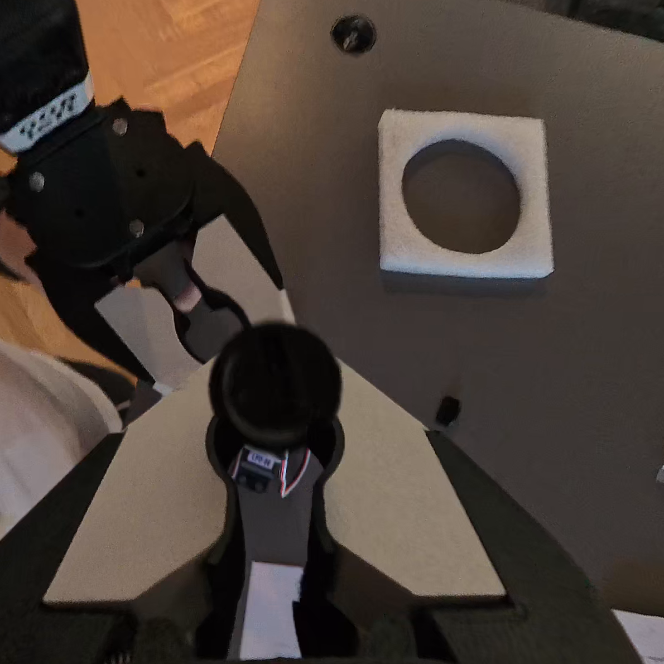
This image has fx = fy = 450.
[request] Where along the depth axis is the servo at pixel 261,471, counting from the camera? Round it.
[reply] ~25 cm
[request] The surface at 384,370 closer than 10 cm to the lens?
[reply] no
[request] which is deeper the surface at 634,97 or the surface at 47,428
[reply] the surface at 634,97
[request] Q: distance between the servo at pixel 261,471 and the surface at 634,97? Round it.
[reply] ~40 cm
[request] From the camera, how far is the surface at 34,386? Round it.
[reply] ~27 cm
